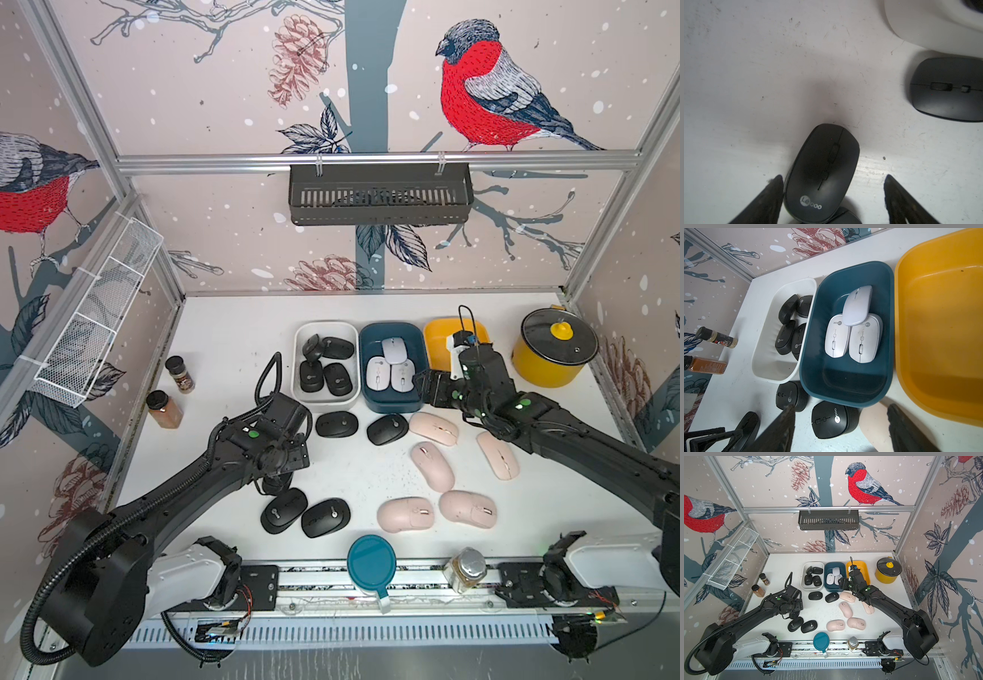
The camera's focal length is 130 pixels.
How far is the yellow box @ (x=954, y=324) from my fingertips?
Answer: 23.1 centimetres
